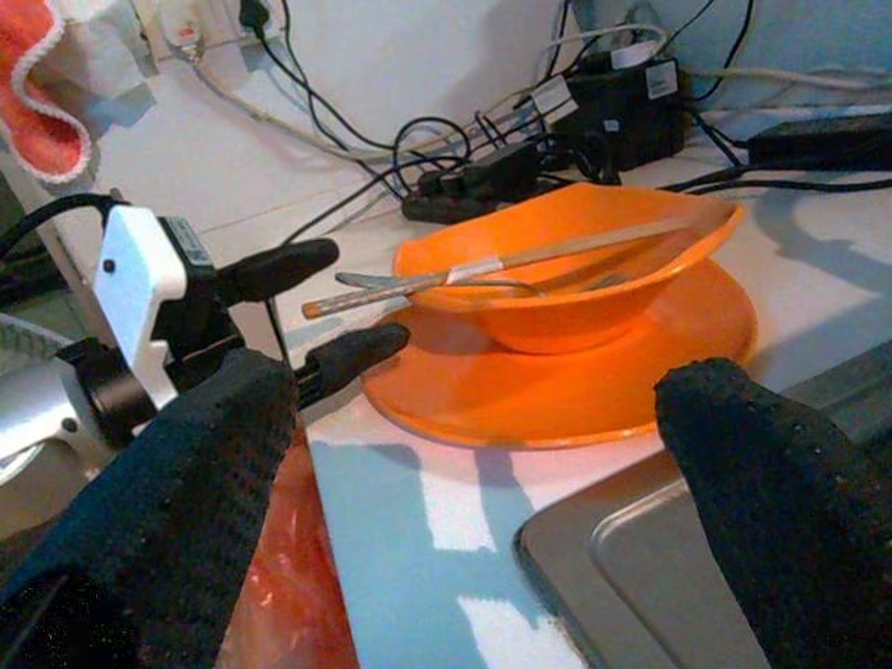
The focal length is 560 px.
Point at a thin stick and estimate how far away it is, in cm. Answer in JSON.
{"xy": [351, 300], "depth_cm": 28.1}
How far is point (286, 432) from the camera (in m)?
0.098
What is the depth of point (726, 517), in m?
0.082
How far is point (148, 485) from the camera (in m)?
0.061
